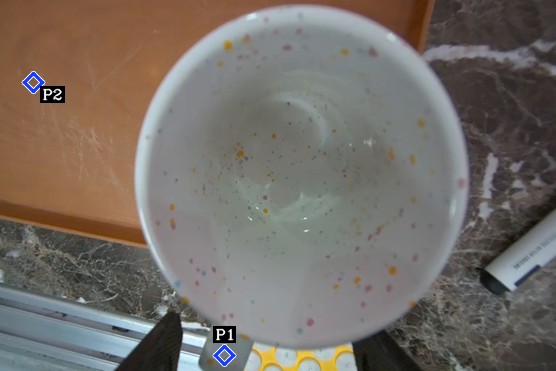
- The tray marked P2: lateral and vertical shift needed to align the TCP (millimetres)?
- 156 mm left and 73 mm up.
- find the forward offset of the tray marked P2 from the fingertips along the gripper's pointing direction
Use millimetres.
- 118 mm.
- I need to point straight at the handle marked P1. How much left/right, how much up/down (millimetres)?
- About 14 mm left and 5 mm down.
